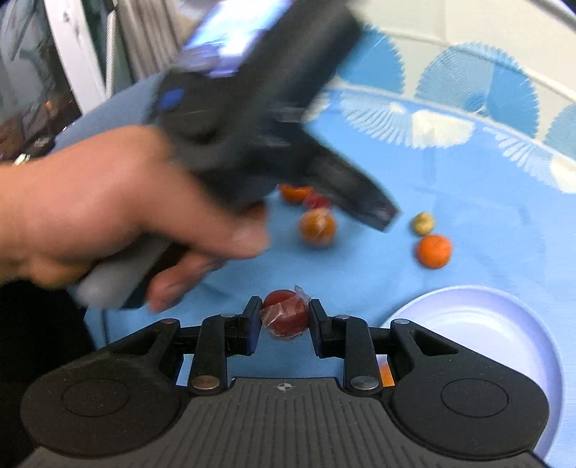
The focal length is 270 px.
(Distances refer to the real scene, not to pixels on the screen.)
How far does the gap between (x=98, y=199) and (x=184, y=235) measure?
0.109 feet

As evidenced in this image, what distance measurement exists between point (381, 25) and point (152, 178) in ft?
1.750

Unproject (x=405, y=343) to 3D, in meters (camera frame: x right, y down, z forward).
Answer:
(0.037, 0.032, 0.074)

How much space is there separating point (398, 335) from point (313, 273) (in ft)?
0.626

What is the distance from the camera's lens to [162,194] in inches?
3.11

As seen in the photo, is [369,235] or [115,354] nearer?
[115,354]

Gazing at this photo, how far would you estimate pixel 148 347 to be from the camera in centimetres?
7.6

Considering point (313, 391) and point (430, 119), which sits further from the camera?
point (430, 119)

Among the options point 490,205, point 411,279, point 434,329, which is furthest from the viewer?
point 490,205

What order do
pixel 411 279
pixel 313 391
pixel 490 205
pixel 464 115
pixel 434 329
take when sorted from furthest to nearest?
pixel 464 115 → pixel 490 205 → pixel 411 279 → pixel 434 329 → pixel 313 391

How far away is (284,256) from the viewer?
0.290 meters

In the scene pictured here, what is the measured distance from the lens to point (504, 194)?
0.287 meters

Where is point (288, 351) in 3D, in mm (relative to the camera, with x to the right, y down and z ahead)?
(3, 94, 219)

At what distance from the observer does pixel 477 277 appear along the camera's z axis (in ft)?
0.745

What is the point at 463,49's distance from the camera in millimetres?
319

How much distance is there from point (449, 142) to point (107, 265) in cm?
48.5

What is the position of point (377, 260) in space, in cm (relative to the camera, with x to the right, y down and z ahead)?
(9.6, 1.9, 26.9)

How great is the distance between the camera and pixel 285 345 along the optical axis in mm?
223

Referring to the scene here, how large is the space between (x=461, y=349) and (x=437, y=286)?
19.7cm

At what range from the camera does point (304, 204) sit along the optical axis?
0.331m

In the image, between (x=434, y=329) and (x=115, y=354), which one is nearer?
(x=115, y=354)

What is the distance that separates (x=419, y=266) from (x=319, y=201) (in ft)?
0.439

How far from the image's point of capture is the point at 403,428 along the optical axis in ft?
0.134
